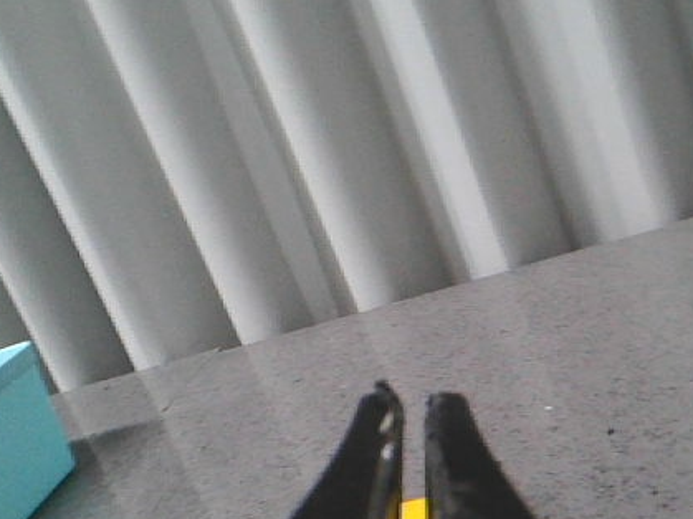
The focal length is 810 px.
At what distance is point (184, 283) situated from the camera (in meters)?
0.795

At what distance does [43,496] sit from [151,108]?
32.6cm

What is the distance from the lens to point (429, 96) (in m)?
0.666

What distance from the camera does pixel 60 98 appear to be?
29.46 inches

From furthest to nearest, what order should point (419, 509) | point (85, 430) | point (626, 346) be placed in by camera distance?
point (85, 430), point (626, 346), point (419, 509)

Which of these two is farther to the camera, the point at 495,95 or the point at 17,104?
the point at 17,104

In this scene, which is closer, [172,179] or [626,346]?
[626,346]

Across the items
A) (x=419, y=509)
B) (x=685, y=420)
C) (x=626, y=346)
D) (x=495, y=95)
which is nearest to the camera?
(x=419, y=509)

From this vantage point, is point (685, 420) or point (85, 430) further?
point (85, 430)

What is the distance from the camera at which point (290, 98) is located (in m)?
0.698

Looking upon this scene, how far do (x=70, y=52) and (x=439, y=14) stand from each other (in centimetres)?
33.3

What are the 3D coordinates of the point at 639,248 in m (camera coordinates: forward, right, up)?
(0.614, 0.227, 0.008)

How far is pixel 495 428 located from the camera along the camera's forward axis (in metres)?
0.445

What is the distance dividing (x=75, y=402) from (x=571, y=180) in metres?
0.510

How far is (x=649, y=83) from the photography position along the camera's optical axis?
0.618 m

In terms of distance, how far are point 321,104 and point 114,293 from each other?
0.900 feet

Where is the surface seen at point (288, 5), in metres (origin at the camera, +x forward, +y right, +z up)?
(0.681, -0.048, 0.214)

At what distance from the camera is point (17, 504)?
57.4 cm

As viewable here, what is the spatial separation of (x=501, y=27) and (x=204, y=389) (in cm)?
39.2

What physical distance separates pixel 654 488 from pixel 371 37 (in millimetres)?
457

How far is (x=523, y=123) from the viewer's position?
2.226 ft

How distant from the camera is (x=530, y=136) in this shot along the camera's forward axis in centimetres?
68.2

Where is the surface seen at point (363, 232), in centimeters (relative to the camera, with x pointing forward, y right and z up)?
(72.4, 1.5, 2.4)
